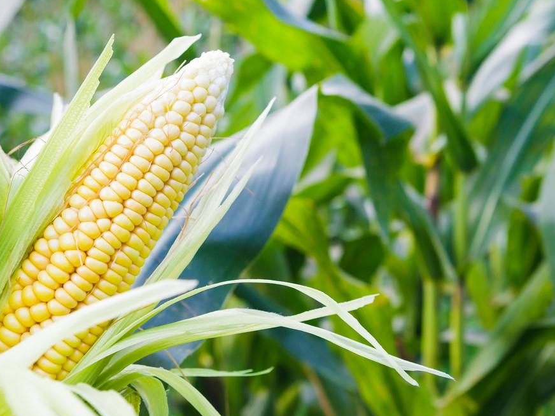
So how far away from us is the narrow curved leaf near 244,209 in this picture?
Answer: 50.1 cm.
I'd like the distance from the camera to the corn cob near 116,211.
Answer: 39.4 cm.
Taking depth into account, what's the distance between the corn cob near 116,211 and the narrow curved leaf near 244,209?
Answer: 11.6 cm.
